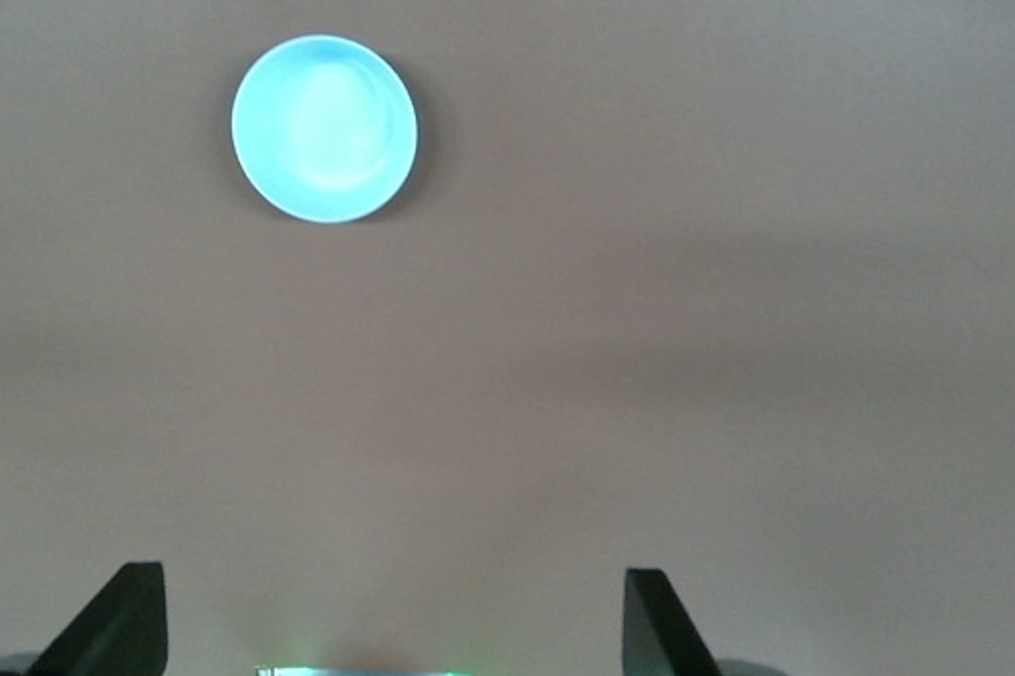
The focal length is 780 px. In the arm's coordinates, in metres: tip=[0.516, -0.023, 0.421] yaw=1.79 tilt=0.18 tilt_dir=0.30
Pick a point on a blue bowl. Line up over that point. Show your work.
Blue bowl: pixel (321, 130)
Where the gripper would land: (422, 212)
Offset right in the picture ≈ -0.069 m
Offset up in the picture ≈ 0.059 m
Picture right, in the arm's axes = (cos(yaw), sin(yaw)) = (cos(1.79), sin(1.79)) = (-0.217, 0.976)
Picture up, in the arm's axes = (-sin(yaw), cos(yaw)) = (-0.976, -0.217)
Move = offset right × picture right + offset up × picture up = -0.069 × (-0.217, 0.976) + 0.059 × (-0.976, -0.217) = (-0.043, -0.080) m
Target = tip + move = (0.516, -0.023) + (-0.043, -0.080) = (0.473, -0.103) m
Distance to move = √((-0.043)² + (-0.080)²) = 0.091 m
Lined up before moving (within 0.02 m)? 0.091 ≥ 0.02, so no
